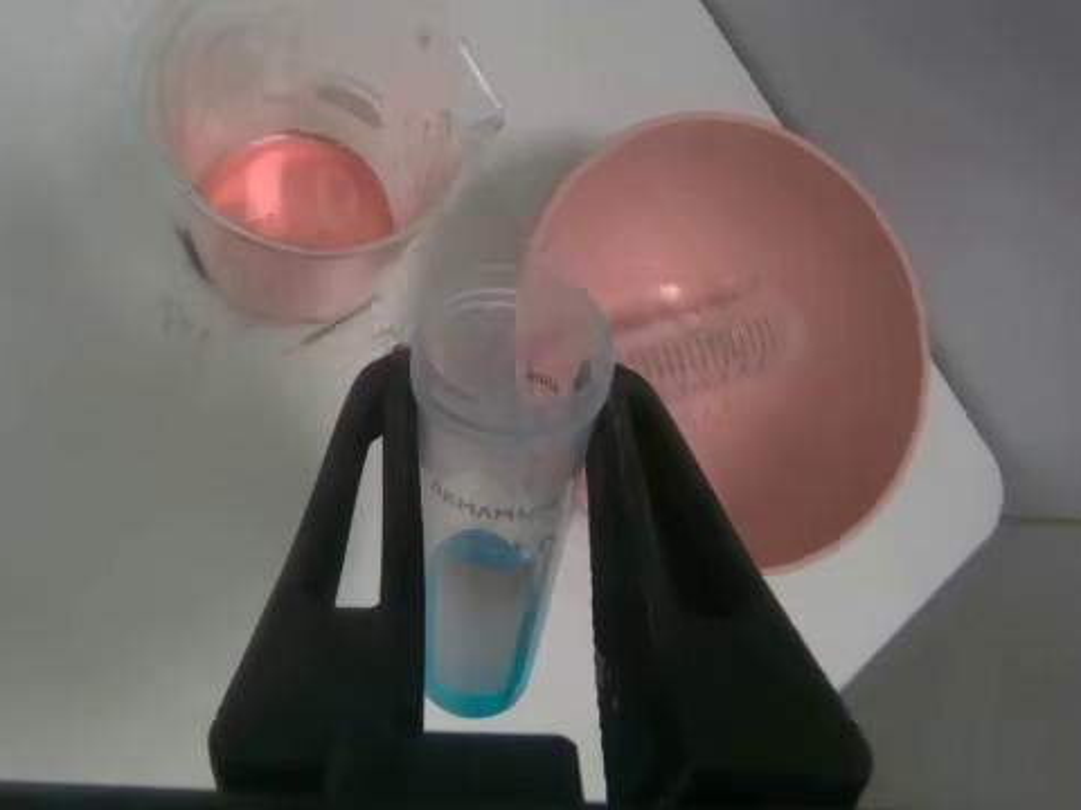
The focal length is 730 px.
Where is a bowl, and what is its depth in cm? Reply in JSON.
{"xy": [771, 338], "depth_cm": 28.6}
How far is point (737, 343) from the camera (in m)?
0.289
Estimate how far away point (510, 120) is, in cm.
29.7
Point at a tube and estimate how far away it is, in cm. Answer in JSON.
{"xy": [489, 541], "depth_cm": 12.3}
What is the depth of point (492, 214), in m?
0.293
